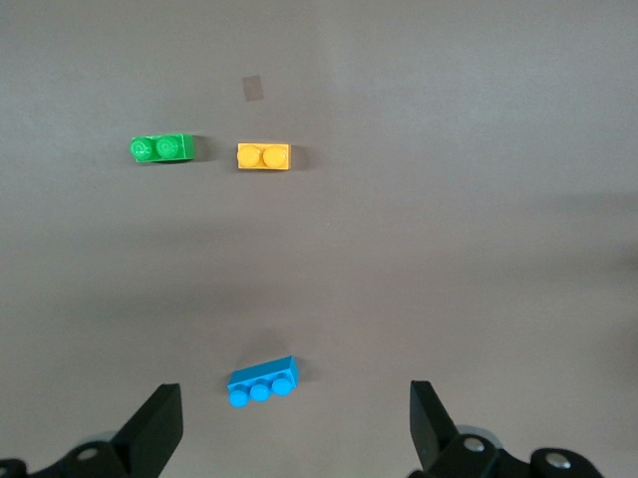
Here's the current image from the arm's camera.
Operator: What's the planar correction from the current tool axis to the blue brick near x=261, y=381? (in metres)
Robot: Left by 0.076 m / down by 0.168 m.
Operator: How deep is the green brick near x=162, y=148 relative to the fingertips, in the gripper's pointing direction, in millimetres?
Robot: 306 mm.
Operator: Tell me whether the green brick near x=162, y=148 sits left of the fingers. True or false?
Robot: True.
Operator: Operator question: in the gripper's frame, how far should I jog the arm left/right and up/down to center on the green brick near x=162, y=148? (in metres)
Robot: Left by 0.179 m / up by 0.148 m.
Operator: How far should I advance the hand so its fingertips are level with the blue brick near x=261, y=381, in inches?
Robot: 14.6 in.
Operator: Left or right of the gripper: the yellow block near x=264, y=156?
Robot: Left.
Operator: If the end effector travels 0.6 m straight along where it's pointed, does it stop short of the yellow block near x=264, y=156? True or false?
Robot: False.
